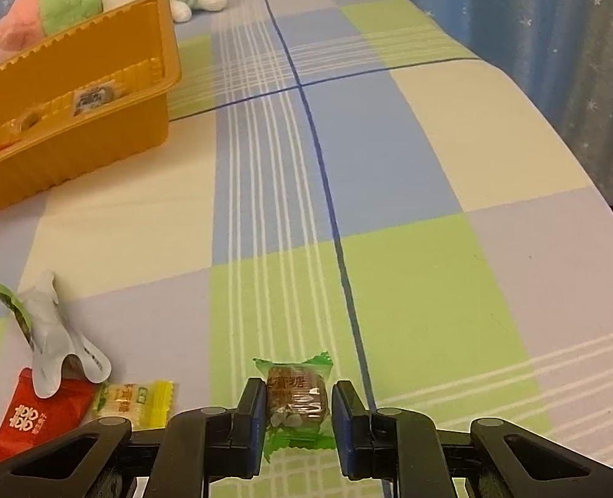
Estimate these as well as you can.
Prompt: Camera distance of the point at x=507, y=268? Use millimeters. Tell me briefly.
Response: It's about 230 millimeters away.

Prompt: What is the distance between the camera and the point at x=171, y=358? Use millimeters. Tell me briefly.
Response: It's roughly 226 millimeters from the lens.

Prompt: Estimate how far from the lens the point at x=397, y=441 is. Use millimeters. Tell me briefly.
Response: The depth is 83 millimeters.

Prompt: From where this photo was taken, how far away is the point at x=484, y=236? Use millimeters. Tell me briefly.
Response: 246 millimeters or so.

